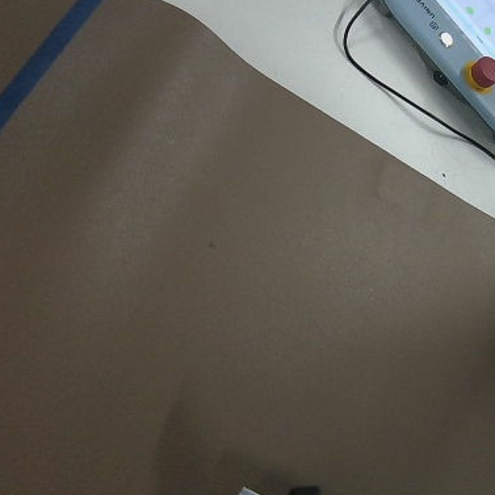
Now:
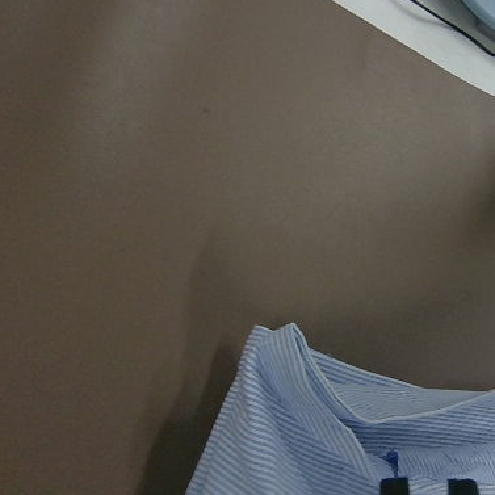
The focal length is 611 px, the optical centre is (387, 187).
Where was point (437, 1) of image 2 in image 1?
[456, 116]
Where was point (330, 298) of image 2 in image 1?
[325, 451]
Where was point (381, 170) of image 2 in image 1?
[388, 306]
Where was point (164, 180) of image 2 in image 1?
[160, 321]
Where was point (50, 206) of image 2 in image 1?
[37, 352]
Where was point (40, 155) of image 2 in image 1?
[33, 296]
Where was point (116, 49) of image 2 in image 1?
[124, 182]
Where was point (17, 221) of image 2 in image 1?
[1, 368]
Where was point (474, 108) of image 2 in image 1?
[488, 238]
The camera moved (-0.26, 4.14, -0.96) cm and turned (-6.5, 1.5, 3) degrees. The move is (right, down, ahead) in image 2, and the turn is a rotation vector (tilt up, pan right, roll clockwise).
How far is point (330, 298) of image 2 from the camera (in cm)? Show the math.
Match in image 1: (325, 451)
Lens distortion: small
With the camera's turn undone = (325, 451) rotated by (6.5, -1.5, -3) degrees = (323, 376)
Parallax in y = 376 - 298 = 78 px
Pixels from centre = 376 - 187 = 189 px
Depth = (focal length * move down - pixels from centre * move ahead) / parallax = (611 * 4.14 - 189 * (-0.96)) / 78 = (2529.54 - (-181.44)) / 78 = 2710.98 / 78 = 34.8 cm
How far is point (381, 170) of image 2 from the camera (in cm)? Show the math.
Match in image 1: (388, 306)
Lens distortion: small
With the camera's turn undone = (388, 306) rotated by (6.5, -1.5, -3) degrees = (376, 236)
Parallax in y = 236 - 170 = 66 px
Pixels from centre = 236 - 187 = 49 px
Depth = (focal length * move down - pixels from centre * move ahead) / parallax = (611 * 4.14 - 49 * (-0.96)) / 66 = (2529.54 - (-47.04)) / 66 = 2576.58 / 66 = 39.0 cm
